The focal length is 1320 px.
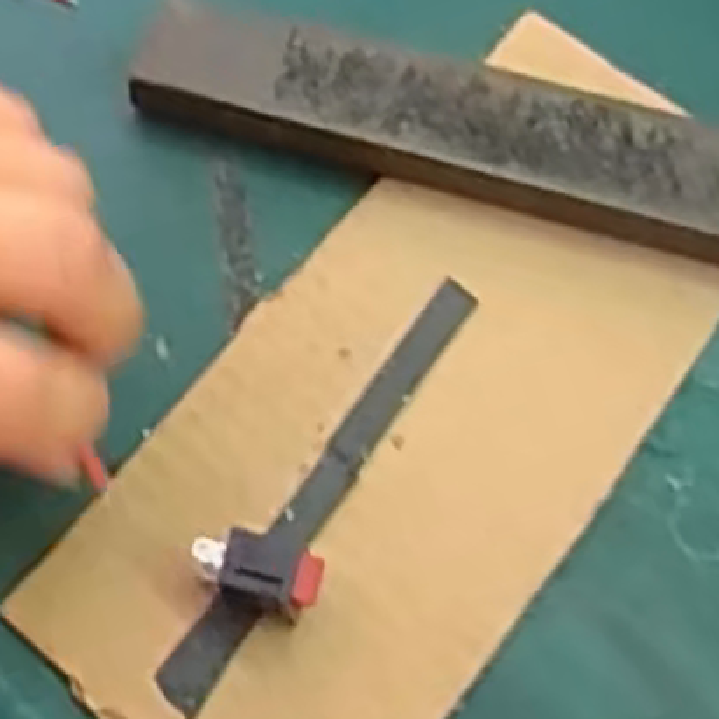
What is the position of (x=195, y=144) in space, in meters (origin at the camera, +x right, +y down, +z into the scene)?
(-0.040, -0.053, 0.320)

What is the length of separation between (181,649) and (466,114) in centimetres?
13.7

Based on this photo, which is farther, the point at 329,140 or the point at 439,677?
the point at 329,140

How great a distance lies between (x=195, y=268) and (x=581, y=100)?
0.100 metres

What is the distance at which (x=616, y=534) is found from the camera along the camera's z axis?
300 millimetres

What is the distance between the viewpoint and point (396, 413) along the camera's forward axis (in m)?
0.300

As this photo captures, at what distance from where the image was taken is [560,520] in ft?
0.978

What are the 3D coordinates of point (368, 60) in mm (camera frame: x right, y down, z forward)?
(2, -71, 312)

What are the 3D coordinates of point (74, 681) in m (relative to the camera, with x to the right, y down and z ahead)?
(-0.059, 0.066, 0.274)

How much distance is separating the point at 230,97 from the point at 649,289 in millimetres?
108

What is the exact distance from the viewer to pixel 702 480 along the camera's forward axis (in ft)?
1.008

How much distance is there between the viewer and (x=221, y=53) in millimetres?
309

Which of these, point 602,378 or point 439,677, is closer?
point 439,677

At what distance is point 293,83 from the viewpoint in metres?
0.309

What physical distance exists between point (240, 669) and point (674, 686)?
0.296 feet

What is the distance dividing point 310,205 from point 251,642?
0.104 m

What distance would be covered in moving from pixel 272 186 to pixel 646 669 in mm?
136

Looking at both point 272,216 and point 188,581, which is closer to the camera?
point 188,581

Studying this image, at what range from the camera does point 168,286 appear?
308 millimetres

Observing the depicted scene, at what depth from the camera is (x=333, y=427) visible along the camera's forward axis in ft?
0.979

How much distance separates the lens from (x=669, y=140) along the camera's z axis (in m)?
0.315
